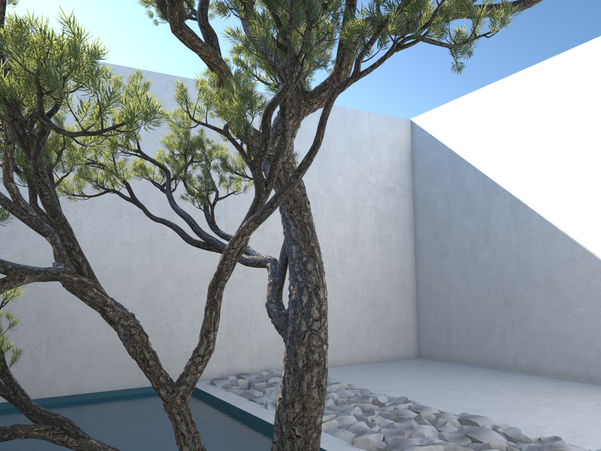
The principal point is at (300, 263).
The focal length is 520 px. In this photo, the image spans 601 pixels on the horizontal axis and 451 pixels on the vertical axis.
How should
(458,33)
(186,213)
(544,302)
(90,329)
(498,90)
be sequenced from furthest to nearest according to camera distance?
1. (498,90)
2. (544,302)
3. (90,329)
4. (186,213)
5. (458,33)

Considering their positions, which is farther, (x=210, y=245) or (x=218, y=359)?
(x=218, y=359)

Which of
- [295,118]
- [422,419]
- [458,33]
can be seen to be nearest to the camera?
[458,33]

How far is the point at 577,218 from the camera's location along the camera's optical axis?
14.0 feet

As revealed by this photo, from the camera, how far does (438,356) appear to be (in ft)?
18.5

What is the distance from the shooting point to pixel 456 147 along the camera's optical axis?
5.43 metres

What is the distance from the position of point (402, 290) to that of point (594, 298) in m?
2.08

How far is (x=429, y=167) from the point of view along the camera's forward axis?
578 cm

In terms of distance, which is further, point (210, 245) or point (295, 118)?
point (210, 245)

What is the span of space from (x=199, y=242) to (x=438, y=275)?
3.96 metres

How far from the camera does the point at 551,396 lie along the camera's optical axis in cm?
371

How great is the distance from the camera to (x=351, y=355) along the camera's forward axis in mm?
5470

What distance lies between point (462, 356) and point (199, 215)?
301 cm

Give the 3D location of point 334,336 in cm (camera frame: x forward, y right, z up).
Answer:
(538, 35, -76)

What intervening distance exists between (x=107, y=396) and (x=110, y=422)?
35.8 inches

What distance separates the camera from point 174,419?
1583 mm

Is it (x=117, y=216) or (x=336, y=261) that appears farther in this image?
(x=336, y=261)

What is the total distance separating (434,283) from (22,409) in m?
4.69

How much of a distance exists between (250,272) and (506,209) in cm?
248

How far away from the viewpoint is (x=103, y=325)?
14.0ft

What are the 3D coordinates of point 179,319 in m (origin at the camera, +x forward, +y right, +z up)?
(4.59, -1.07, -0.49)

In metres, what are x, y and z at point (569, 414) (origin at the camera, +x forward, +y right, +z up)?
(3.16, 1.64, -0.92)

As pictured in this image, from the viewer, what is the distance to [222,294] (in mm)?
1601
